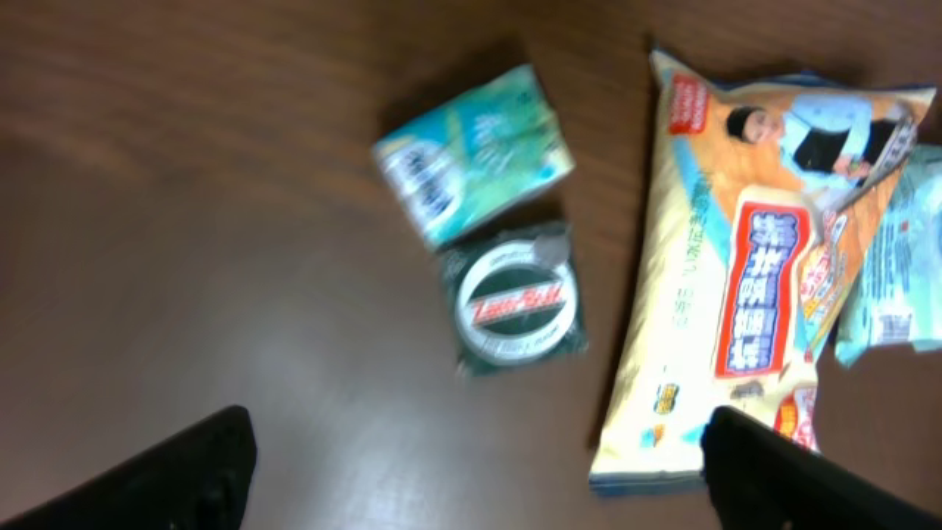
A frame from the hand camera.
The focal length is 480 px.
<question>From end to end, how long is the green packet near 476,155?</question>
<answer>0.08 m end to end.</answer>
